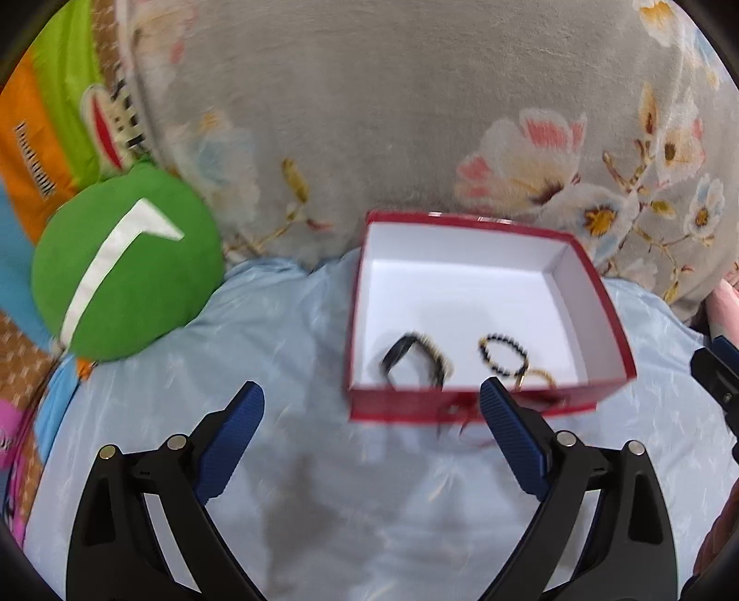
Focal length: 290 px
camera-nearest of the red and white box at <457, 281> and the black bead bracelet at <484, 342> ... black bead bracelet
